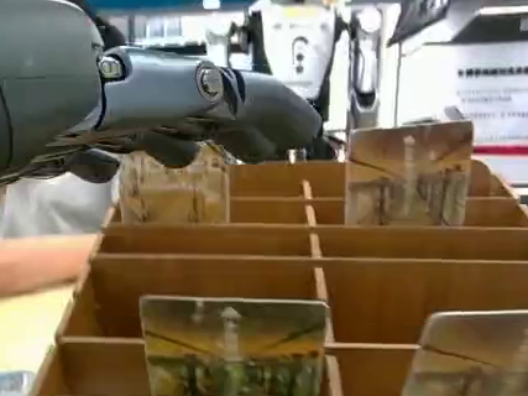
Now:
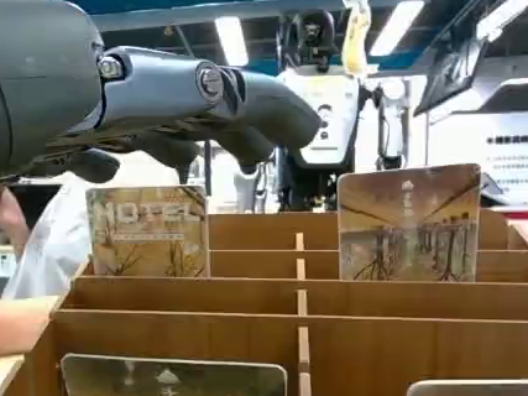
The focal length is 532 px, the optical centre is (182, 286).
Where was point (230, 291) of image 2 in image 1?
[250, 236]
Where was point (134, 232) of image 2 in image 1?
[160, 182]
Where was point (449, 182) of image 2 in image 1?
[446, 138]
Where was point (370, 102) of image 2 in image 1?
[346, 34]
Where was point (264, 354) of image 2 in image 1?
[285, 291]
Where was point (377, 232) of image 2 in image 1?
[380, 182]
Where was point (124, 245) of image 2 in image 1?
[150, 195]
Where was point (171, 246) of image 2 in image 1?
[194, 196]
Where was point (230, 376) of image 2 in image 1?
[283, 312]
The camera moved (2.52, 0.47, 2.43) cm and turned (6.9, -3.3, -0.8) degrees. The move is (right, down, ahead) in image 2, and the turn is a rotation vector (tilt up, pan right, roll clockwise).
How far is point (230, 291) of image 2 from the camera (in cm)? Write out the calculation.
Match in image 1: (250, 236)
Lens distortion: small
Corrected for the turn = (250, 236) rotated by (-6.9, 3.3, 0.8) degrees = (281, 301)
Parallax in x = 281 - 230 = 51 px
Pixels from centre = 281 - 182 = 99 px
Depth = (focal length * move right - pixels from centre * move ahead) / parallax = (532 * 2.52 - 99 * 2.43) / 51 = (1340.64 - 240.57) / 51 = 1100.07 / 51 = 21.6 cm
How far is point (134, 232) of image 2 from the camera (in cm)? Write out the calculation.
Match in image 1: (160, 182)
Lens distortion: small
Corrected for the turn = (160, 182) rotated by (-6.9, 3.3, 0.8) degrees = (192, 247)
Parallax in x = 192 - 134 = 58 px
Pixels from centre = 192 - 182 = 10 px
Depth = (focal length * move right - pixels from centre * move ahead) / parallax = (532 * 2.52 - 10 * 2.43) / 58 = (1340.64 - 24.3) / 58 = 1316.34 / 58 = 22.7 cm
